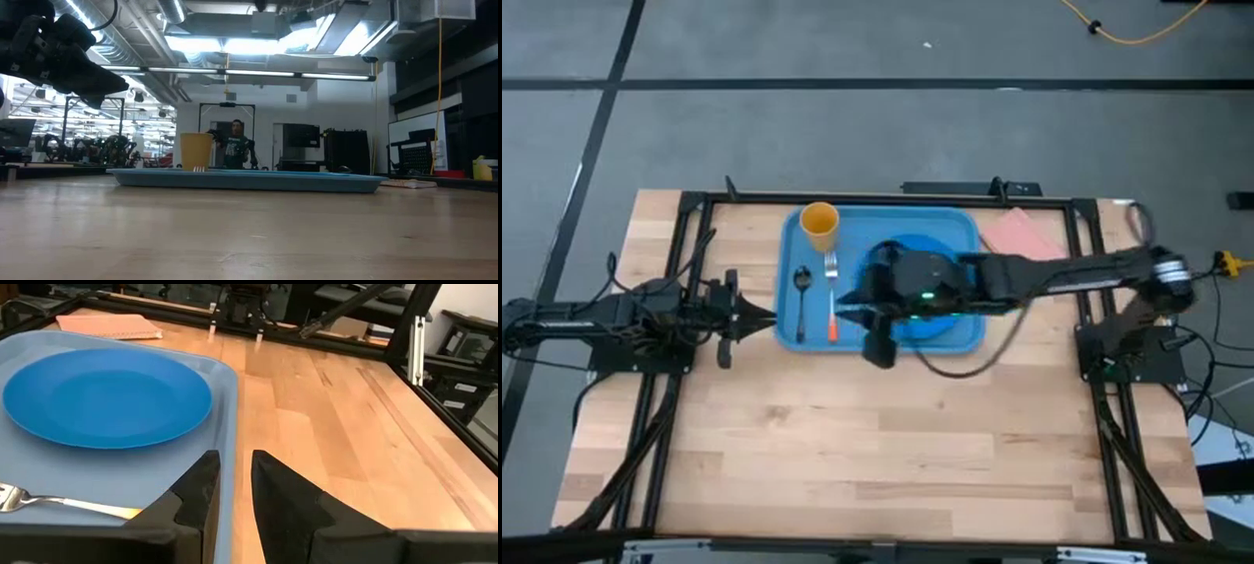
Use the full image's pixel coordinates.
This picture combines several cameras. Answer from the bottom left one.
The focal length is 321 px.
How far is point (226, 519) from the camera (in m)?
0.254
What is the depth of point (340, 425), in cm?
46.1
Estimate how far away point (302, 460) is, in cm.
37.5
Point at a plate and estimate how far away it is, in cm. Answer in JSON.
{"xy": [108, 407], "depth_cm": 40.4}
